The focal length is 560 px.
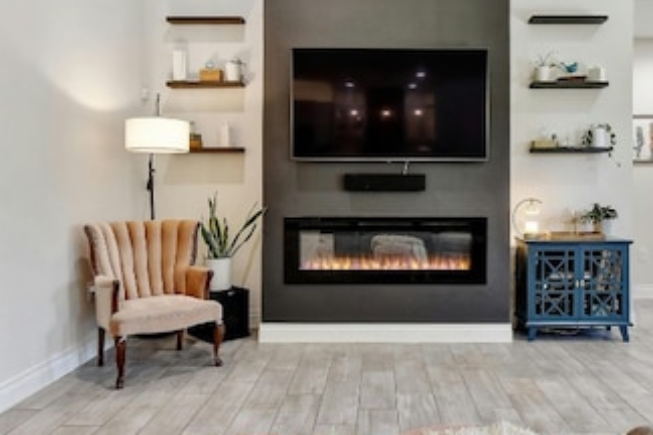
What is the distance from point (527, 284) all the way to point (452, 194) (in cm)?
84

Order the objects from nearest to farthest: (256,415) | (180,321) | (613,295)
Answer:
(256,415) → (180,321) → (613,295)

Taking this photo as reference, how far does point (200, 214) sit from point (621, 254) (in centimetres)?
316

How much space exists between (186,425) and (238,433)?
278 millimetres

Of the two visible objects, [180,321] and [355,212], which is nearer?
[180,321]

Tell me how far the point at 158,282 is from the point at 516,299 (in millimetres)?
2571

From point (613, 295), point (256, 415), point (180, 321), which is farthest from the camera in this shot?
point (613, 295)

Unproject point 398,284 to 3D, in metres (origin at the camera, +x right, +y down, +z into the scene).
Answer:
(0.53, 0.47, 4.01)

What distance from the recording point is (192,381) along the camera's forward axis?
10.9 feet

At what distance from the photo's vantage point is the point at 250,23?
14.2 feet

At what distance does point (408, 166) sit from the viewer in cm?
398

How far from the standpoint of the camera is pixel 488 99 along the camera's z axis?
382cm

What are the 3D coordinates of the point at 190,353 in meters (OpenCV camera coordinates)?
(-0.86, 0.86, 3.84)

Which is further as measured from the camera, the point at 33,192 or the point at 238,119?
the point at 238,119

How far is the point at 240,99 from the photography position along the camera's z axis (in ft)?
14.4

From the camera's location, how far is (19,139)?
9.89 ft

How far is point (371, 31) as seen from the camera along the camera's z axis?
3.92 metres

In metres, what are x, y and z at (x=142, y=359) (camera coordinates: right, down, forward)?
(-1.13, 0.87, 3.75)

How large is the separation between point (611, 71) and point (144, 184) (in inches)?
147

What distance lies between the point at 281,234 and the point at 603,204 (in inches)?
98.8

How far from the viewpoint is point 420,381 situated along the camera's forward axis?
320cm

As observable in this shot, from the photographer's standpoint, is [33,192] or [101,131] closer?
[33,192]

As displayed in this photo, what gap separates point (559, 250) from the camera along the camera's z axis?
154 inches
